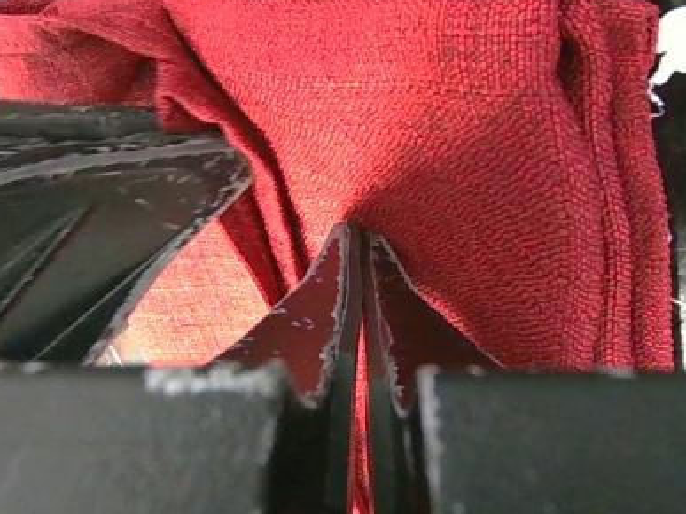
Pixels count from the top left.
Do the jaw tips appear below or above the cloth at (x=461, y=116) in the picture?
below

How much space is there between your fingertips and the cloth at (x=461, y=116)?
5.5 centimetres

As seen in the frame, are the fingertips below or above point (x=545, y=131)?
below

